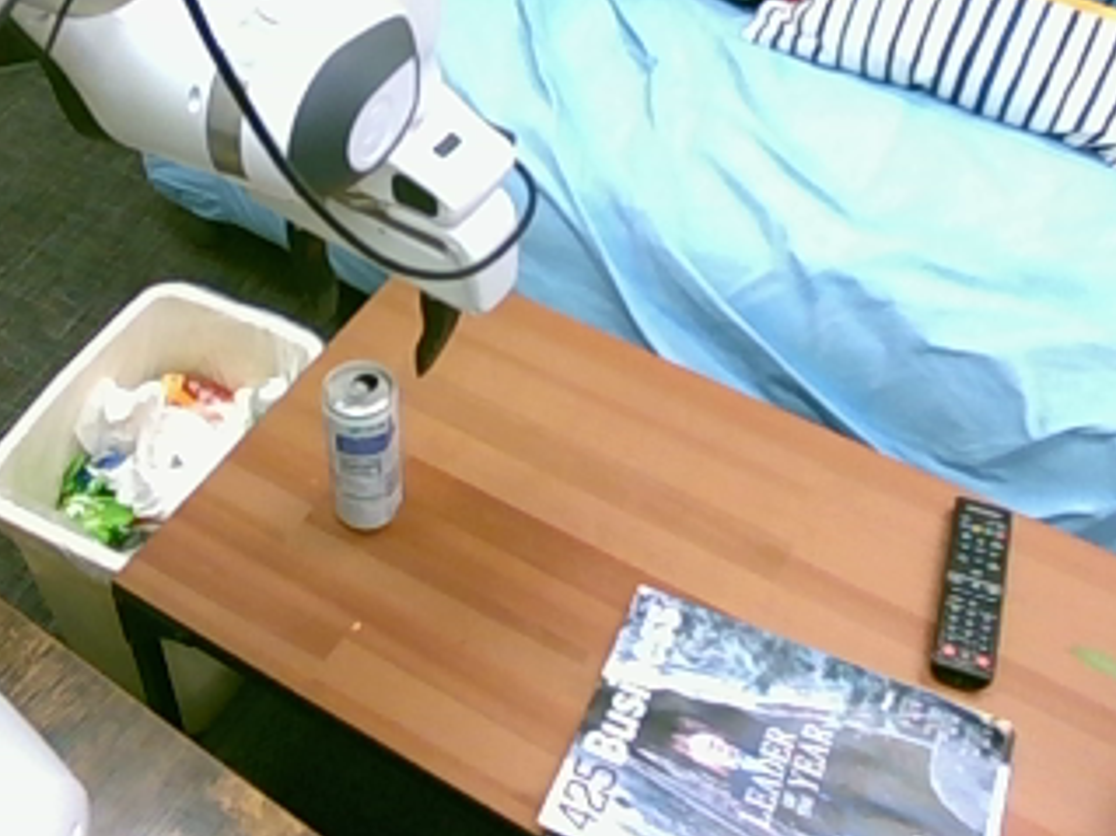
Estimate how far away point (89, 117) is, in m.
0.719
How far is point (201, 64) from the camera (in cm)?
67.7
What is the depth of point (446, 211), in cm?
77.7
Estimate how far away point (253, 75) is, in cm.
66.7
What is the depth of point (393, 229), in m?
0.844
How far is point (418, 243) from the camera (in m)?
0.836
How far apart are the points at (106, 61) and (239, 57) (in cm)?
7.1
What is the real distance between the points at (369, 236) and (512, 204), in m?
0.099
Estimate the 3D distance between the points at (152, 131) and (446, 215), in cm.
17.5
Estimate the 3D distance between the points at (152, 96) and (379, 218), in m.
0.198
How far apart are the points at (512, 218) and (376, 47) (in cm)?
17.4
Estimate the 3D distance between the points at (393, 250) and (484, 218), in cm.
7.8
